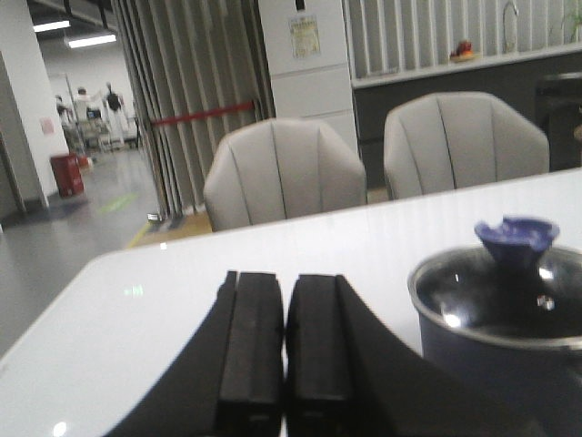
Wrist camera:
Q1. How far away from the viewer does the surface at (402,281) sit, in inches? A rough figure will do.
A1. 23

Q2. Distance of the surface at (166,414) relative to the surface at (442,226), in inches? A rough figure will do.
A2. 30

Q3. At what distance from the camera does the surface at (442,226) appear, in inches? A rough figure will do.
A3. 31

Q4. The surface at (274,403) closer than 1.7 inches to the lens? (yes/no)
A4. no

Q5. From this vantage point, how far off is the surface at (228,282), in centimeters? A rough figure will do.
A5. 11

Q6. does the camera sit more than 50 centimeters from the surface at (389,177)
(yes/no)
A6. yes

